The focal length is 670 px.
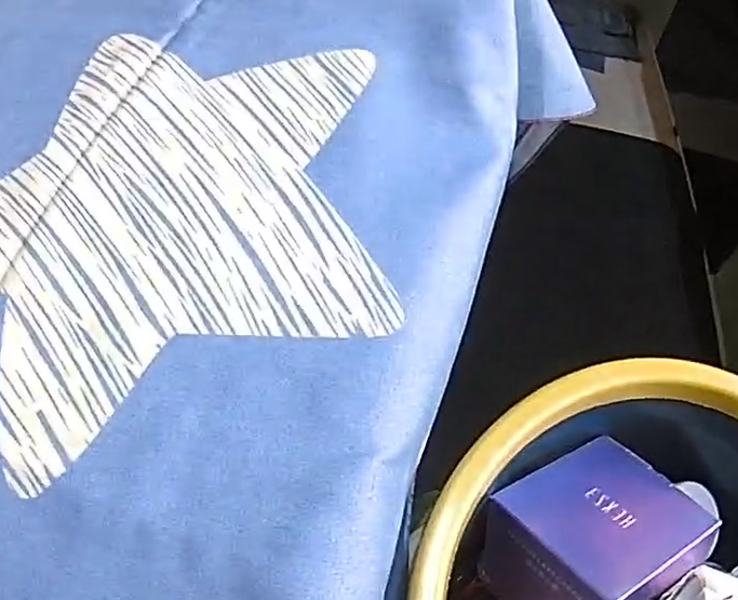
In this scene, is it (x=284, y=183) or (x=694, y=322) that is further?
(x=694, y=322)

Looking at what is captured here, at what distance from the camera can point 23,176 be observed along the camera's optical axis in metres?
0.262

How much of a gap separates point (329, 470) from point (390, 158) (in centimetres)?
13.1

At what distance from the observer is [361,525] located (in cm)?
19.4

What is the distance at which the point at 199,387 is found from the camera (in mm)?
214

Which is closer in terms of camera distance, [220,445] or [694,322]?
[220,445]

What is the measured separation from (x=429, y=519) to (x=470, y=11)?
237mm

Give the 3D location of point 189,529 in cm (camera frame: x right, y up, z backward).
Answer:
(-5.6, -6.8, -19.0)

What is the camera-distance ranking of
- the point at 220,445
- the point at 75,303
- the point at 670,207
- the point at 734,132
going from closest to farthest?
1. the point at 220,445
2. the point at 75,303
3. the point at 734,132
4. the point at 670,207

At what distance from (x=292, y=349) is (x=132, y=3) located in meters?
0.229

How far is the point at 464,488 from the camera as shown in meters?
0.244

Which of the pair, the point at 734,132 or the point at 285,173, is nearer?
the point at 285,173

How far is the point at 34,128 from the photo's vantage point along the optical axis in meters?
0.277

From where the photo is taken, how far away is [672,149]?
1264mm

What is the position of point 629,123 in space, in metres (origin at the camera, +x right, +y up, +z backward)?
(0.536, 0.395, -1.307)

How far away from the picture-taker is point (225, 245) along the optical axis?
24.2cm

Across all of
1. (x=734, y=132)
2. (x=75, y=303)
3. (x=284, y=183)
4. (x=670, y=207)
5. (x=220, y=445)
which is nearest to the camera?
(x=220, y=445)

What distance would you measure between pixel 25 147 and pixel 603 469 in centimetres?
30.3

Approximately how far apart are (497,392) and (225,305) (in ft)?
2.541

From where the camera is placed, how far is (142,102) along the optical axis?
28.2cm

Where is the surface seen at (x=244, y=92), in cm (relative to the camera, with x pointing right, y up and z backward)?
(-5.5, 9.4, -28.4)

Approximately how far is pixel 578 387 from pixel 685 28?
1201mm

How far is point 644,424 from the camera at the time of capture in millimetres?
292
